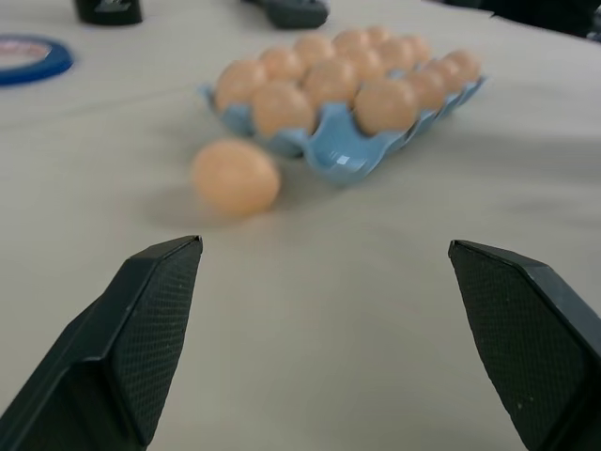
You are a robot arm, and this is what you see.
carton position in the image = (340, 155)
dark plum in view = no
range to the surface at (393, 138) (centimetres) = 24.6
